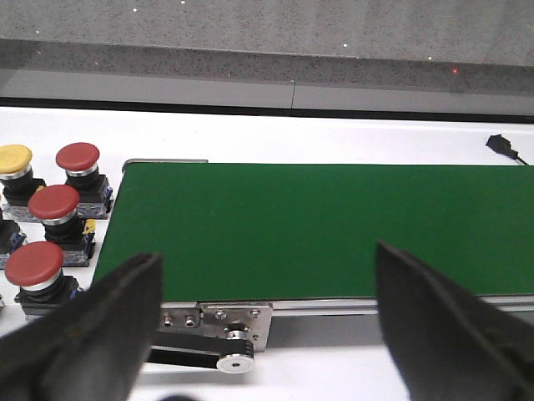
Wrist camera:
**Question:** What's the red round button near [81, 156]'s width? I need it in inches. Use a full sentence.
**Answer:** The red round button near [81, 156] measures 1.5in across.

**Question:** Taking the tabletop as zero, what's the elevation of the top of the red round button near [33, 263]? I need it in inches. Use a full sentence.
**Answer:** The top of the red round button near [33, 263] is 2.8in above the tabletop.

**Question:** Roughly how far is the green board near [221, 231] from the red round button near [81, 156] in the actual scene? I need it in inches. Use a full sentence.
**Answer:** distance from the green board near [221, 231] to the red round button near [81, 156] is roughly 6.2in

